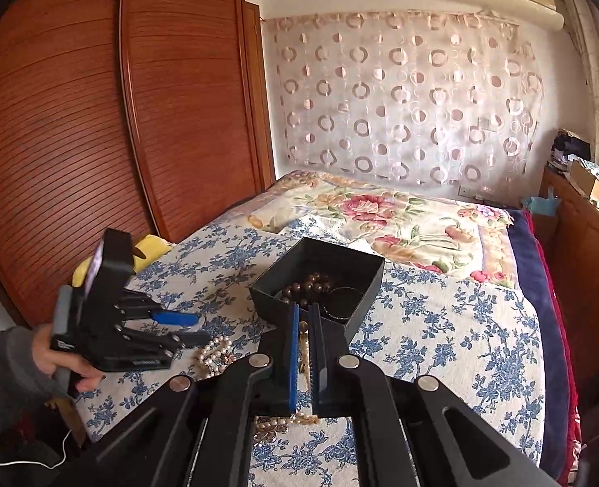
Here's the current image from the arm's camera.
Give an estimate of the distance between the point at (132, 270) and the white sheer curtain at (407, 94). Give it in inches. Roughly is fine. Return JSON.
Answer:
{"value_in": 82}
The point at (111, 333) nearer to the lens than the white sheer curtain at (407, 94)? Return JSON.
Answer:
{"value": true}
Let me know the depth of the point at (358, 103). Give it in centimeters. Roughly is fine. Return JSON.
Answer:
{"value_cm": 181}
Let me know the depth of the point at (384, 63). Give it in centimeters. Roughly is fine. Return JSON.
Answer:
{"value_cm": 153}
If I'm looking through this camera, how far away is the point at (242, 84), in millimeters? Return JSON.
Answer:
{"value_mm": 1159}
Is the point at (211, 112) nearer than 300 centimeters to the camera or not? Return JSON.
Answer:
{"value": true}
